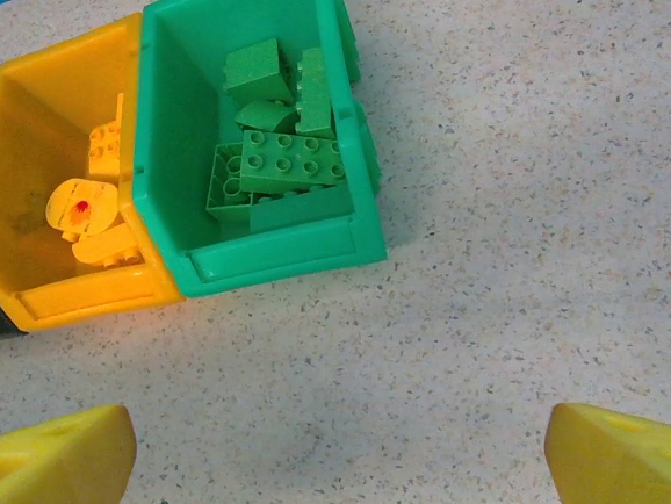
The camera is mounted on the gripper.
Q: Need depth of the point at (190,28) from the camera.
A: Approximately 29.2cm
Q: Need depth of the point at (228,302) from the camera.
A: Approximately 28.9cm
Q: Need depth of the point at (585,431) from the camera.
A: Approximately 8.0cm
